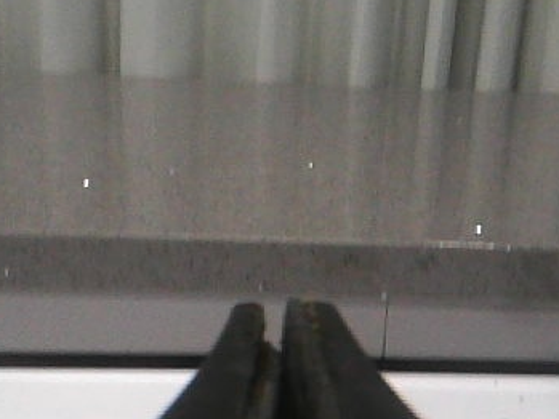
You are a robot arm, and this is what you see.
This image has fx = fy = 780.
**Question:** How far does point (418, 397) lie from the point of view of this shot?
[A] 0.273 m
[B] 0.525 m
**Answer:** B

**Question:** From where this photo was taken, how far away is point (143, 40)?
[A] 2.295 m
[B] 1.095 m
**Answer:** B

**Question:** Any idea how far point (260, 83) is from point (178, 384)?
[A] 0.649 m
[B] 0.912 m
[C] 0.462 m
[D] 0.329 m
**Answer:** A

